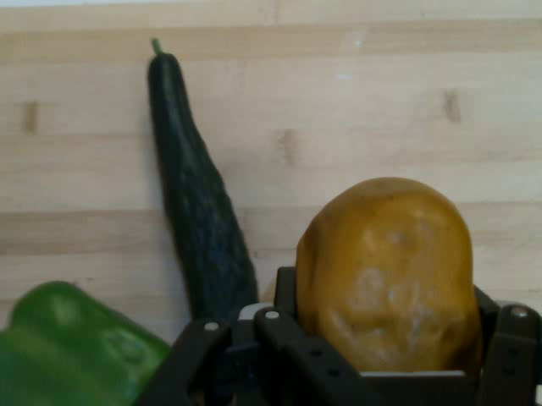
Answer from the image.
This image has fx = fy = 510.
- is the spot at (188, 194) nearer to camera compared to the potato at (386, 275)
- nope
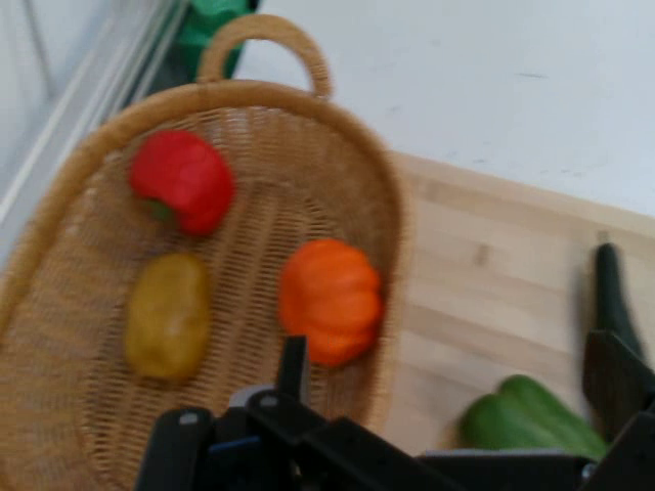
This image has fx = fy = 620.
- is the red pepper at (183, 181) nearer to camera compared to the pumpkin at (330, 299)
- nope
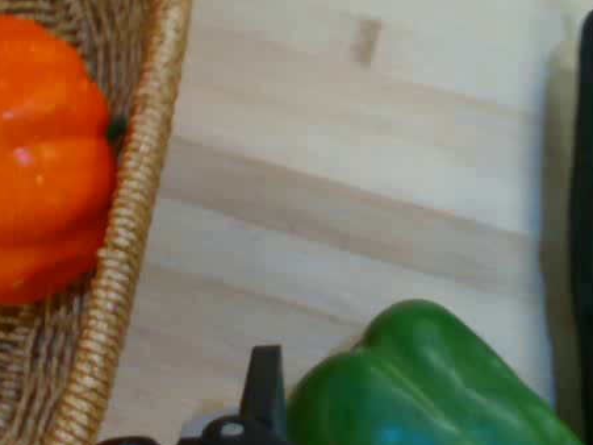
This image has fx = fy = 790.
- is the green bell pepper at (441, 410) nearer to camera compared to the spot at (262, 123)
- yep
